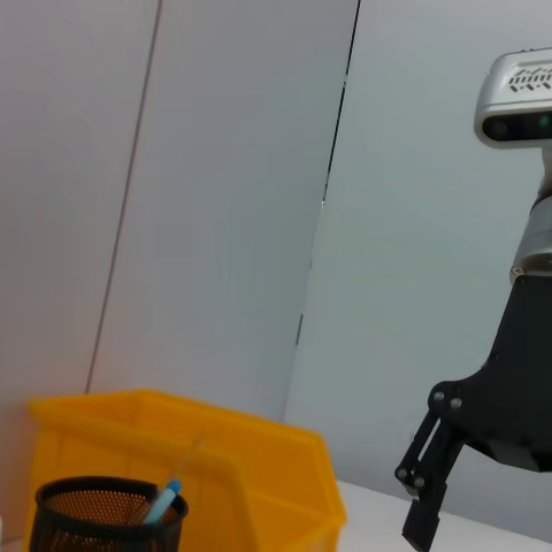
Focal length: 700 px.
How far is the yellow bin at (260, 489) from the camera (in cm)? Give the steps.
Real span ≈ 24.7 cm
Opposite edges: (36, 437), (345, 516)
Span in pixels = √((345 - 36)² + (516 - 437)²) = 319 px
Depth = focal length × real span / span in pixels = 700 × 24.7 / 319 = 54.2 cm
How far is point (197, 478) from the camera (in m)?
0.474
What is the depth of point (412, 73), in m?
0.969
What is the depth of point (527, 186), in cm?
93.3
